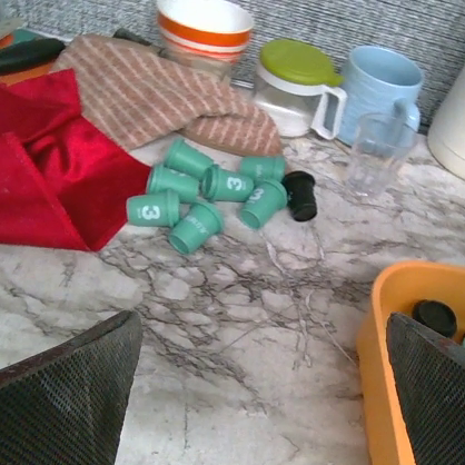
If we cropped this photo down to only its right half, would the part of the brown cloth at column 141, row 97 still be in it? No.
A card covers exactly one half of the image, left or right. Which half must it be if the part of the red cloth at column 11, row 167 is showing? Right.
